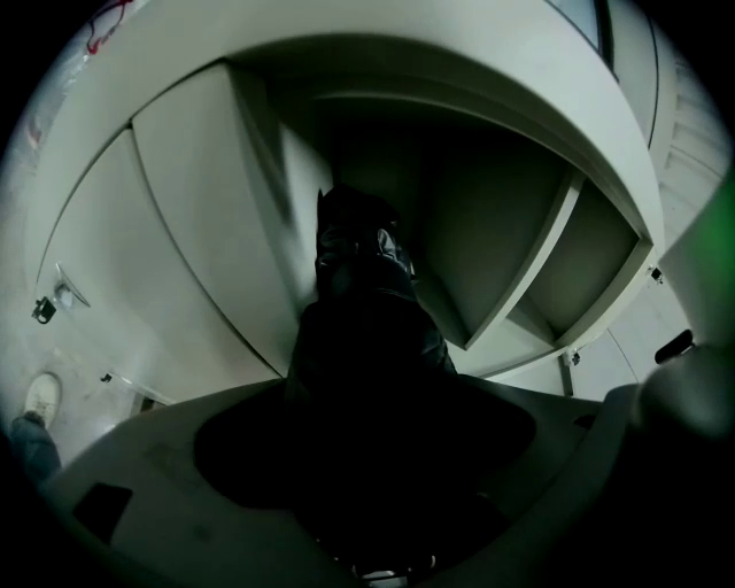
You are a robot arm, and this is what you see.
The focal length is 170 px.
- the surface at [288, 335] z distance from camera: 4.1 in
- range to the surface at [209, 272]: 2.0 in
- the surface at [387, 182] camera range: 14.4 in
- camera distance difference the surface at [416, 165] vs the surface at [463, 246]: 3.6 in
